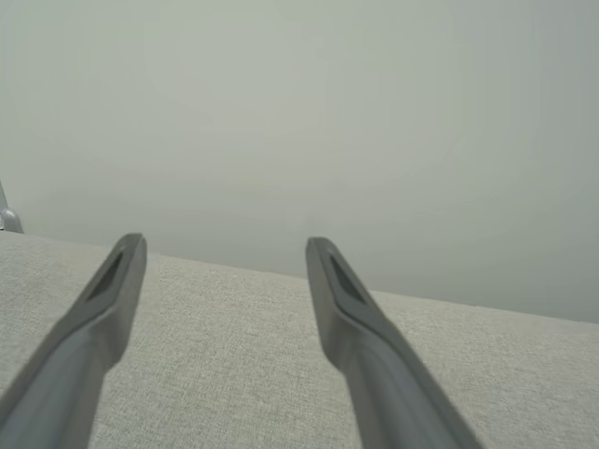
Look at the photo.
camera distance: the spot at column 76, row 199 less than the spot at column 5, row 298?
No.
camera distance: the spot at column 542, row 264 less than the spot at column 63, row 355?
No.
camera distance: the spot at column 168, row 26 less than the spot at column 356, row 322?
No.
